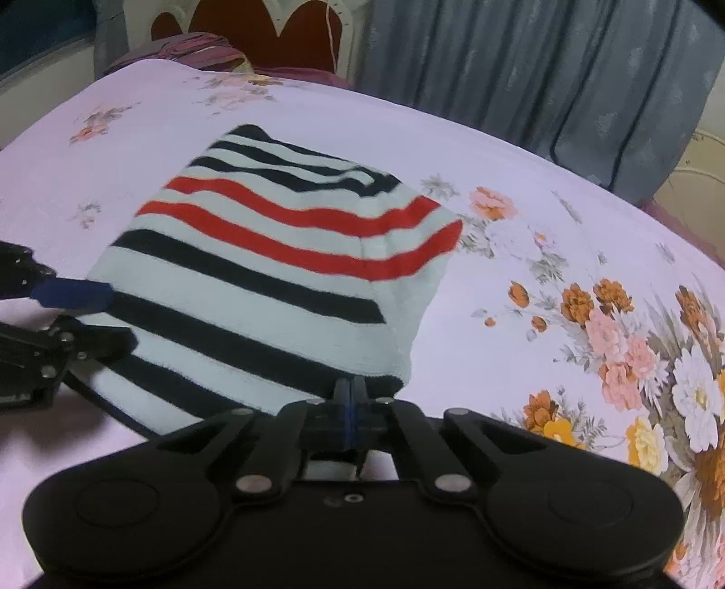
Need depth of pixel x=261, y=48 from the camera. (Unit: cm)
127.0 centimetres or so.
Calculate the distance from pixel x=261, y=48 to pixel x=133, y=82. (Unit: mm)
It's about 1195 millimetres.
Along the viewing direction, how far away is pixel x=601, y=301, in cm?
Close to 26.3 centimetres.
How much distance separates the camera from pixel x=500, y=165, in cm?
39.1 centimetres, roughly.
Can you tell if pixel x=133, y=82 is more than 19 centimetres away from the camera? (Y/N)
Y
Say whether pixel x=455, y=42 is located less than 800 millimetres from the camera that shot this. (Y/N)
N
